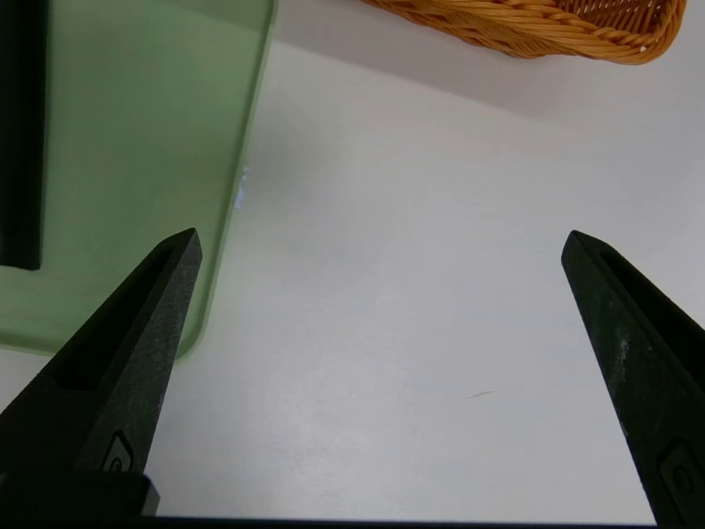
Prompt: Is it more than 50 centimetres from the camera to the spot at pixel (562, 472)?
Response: nope

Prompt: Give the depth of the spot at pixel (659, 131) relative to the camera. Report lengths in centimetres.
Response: roughly 38.6 centimetres

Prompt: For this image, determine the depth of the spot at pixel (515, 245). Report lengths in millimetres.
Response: roughly 353 millimetres

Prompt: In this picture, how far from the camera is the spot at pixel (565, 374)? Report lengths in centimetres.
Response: roughly 35.9 centimetres

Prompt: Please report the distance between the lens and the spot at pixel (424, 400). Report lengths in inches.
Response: roughly 13.1 inches

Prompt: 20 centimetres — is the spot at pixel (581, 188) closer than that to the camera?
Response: nope

